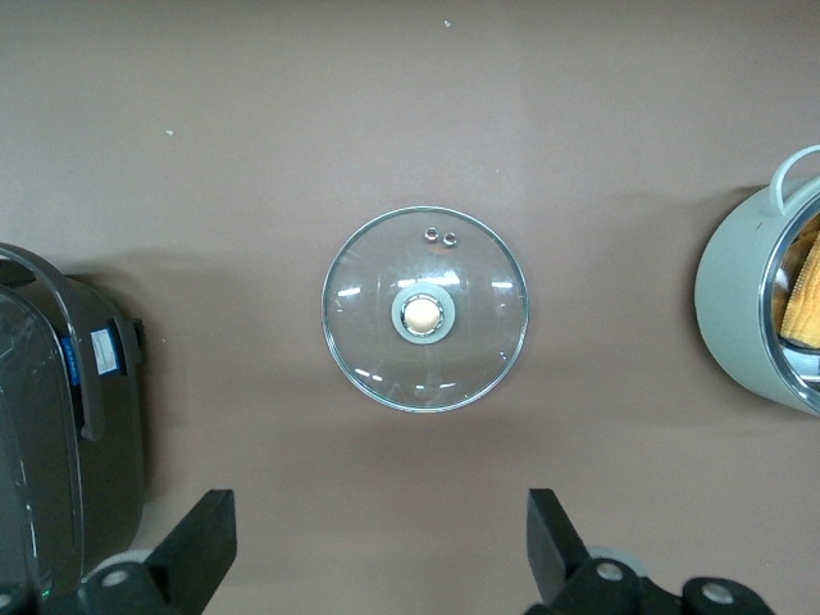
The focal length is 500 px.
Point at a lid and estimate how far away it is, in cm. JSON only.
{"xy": [426, 294], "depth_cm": 53.5}
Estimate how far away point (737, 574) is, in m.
0.591
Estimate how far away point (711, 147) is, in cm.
54.3
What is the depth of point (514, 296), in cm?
56.8
